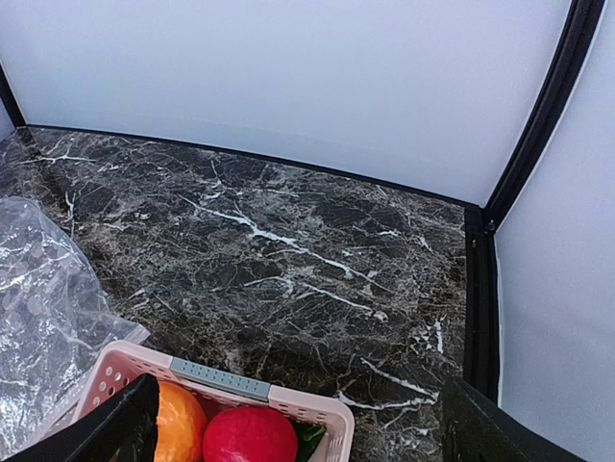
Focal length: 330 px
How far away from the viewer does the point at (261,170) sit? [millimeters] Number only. 507
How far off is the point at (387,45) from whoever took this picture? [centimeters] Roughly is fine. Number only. 37
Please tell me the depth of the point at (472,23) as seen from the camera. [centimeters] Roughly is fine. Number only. 31
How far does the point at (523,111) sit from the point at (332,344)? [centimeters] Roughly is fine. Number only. 39
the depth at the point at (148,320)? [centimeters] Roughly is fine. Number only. 34
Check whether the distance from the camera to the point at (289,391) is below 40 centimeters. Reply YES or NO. YES
